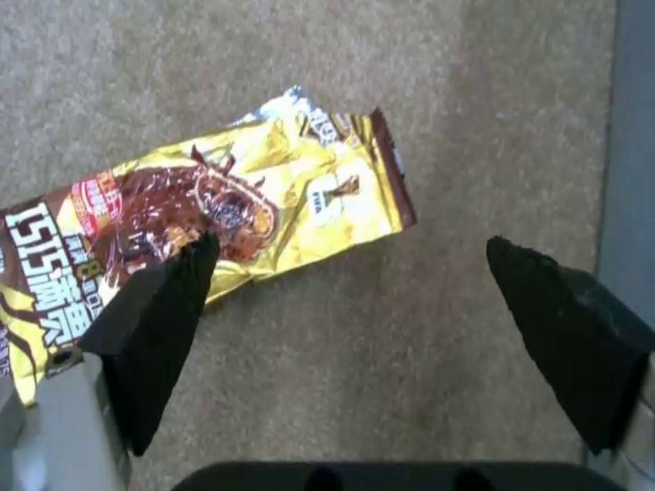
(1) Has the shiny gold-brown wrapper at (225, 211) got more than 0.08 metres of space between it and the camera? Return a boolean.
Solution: true
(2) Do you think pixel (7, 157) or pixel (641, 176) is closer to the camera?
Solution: pixel (7, 157)
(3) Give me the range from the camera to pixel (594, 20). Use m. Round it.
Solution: 0.26 metres
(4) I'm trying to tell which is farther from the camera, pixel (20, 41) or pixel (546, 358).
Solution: pixel (20, 41)
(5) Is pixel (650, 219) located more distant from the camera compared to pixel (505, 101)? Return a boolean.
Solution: false
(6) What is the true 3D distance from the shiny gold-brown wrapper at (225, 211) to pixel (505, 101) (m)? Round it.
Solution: 0.20 metres
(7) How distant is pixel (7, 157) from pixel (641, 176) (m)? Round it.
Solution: 0.36 metres
